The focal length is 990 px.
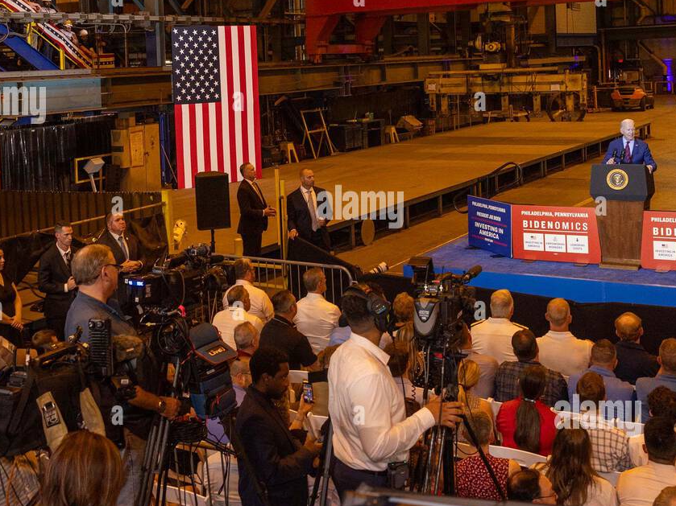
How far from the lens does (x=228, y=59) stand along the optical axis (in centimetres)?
1499

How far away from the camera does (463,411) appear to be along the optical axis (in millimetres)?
4338

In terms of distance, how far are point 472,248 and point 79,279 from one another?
8634 millimetres

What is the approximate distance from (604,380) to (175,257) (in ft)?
10.2

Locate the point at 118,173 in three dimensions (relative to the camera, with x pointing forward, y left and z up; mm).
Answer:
(20454, 4525, 1642)

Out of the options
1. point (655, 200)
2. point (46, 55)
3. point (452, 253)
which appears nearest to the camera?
point (452, 253)

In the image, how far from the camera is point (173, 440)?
4.75 metres

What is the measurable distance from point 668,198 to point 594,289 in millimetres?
7809

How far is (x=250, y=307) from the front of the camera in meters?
8.42

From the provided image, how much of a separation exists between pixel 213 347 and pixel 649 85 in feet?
156

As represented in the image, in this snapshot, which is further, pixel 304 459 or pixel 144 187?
pixel 144 187

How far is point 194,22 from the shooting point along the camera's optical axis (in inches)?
922

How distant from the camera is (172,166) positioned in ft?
78.5

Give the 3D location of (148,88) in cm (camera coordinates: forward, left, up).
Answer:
(2165, 413, 359)

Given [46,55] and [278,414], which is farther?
[46,55]

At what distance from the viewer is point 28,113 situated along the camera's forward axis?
727 inches

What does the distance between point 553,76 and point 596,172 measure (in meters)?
20.9

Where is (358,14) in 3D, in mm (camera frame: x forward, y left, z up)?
(24401, -500, 5916)

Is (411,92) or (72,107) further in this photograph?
(411,92)

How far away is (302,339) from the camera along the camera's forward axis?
745 cm

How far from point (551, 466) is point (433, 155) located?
67.0 feet

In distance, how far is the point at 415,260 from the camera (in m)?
7.13

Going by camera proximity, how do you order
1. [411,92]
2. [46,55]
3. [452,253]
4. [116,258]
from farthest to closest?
[411,92] → [46,55] → [452,253] → [116,258]
